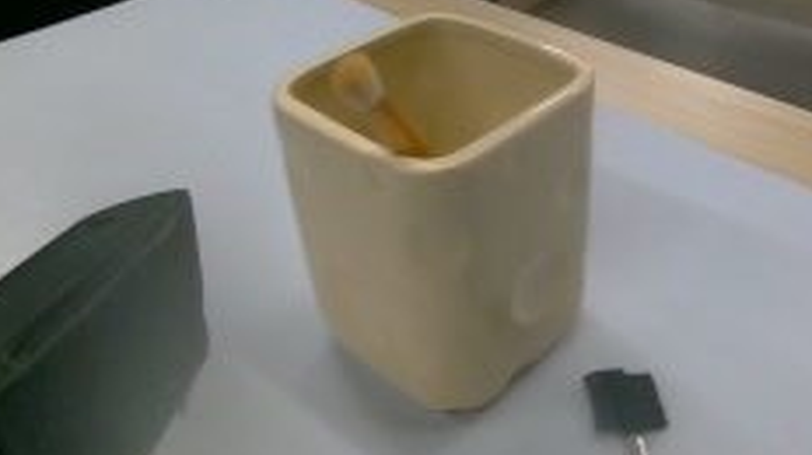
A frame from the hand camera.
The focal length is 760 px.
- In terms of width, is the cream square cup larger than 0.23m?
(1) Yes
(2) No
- 2
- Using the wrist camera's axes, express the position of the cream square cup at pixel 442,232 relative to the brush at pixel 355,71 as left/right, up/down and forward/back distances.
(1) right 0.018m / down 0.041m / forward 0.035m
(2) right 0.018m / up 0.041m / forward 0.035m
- 1
